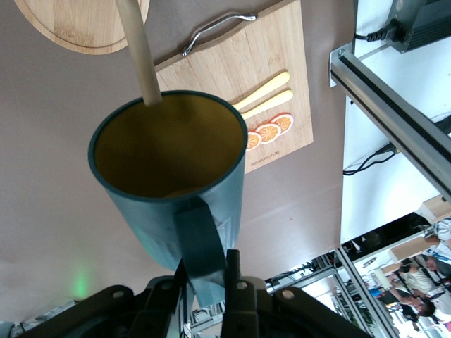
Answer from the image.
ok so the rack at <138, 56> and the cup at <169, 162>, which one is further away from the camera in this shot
The cup lies farther out.
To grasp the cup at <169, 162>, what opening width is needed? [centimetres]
It measures about 7.1 cm.
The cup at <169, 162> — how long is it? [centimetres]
That's around 10.9 cm.
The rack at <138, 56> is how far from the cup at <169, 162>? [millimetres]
Best guess: 85 mm.
